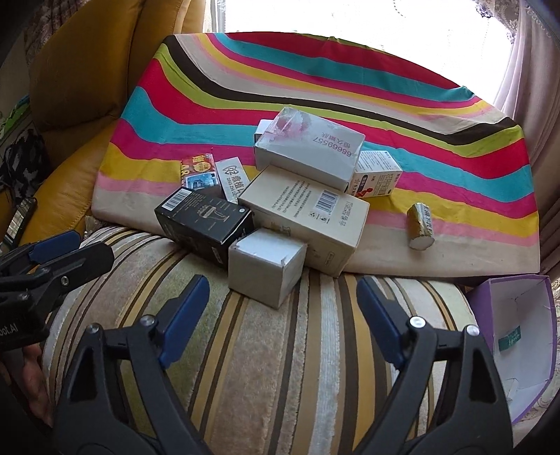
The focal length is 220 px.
What's the as-the-crow-flies distance from point (393, 233) to point (312, 293) in centimetres? Roughly is fine. Write numbers in words. Twelve centimetres.
What's the as-the-crow-flies distance from point (104, 172) to point (162, 254) in centimetres? Roughly is fine. Write numbers in words. Twenty centimetres.
What's the as-the-crow-flies distance from point (166, 151) to point (364, 99) in centimetres? Roughly is fine. Write numbers in words. Forty-seven centimetres.
